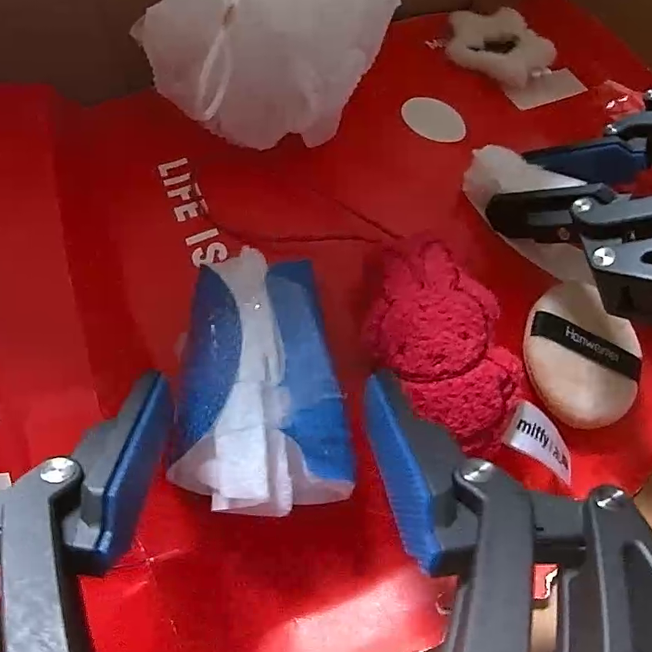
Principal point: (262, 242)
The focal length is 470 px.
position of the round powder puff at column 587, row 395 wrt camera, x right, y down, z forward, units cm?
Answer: (10.6, 4.4, 12.5)
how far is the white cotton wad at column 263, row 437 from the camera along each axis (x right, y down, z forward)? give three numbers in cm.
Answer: (-0.1, 4.6, 11.7)
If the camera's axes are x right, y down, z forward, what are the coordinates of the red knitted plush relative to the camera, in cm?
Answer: (4.4, 1.7, 12.1)
